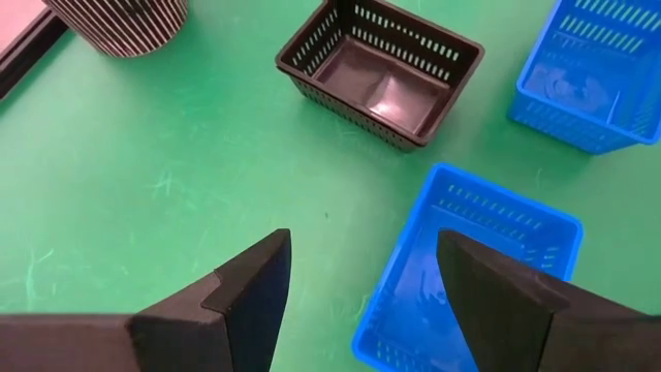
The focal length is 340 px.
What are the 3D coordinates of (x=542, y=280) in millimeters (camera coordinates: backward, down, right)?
(-70, 19, 44)

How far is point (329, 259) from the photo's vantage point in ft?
0.98

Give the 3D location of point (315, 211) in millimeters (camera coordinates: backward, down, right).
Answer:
(-315, 21, -17)

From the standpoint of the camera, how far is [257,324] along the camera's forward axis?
76mm

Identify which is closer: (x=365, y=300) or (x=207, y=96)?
(x=365, y=300)

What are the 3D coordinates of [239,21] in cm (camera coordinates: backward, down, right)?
(-39.2, -19.8, -11.1)

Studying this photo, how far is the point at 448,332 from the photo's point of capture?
270mm

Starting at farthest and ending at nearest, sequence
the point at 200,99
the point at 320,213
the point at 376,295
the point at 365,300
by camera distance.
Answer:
the point at 200,99 → the point at 320,213 → the point at 365,300 → the point at 376,295

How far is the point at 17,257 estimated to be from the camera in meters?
0.32

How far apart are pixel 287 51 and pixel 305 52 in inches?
1.11

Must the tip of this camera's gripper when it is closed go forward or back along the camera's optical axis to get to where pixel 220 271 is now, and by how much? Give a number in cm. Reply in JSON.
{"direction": "back", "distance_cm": 3.3}

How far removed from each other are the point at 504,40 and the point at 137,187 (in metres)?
0.42

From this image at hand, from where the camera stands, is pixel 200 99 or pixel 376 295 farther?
pixel 200 99

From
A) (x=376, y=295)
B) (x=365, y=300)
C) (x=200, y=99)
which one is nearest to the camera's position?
(x=376, y=295)

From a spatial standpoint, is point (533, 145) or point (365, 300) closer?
point (365, 300)

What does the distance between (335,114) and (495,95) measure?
16.6 cm

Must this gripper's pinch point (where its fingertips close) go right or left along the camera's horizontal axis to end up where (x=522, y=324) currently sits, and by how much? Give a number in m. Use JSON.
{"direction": "right", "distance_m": 0.027}

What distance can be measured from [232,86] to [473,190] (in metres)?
0.27

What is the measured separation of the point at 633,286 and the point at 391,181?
0.22m

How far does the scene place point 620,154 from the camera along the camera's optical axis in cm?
31.5

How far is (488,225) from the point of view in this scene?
0.943ft

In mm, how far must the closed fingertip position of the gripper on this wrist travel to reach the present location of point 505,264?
44

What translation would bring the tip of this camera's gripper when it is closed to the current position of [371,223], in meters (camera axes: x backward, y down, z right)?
(-0.199, 0.012, 0.025)

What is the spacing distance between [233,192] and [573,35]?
0.39 meters

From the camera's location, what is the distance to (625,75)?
0.34 m

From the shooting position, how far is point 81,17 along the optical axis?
0.33 m

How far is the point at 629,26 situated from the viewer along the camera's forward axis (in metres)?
0.32
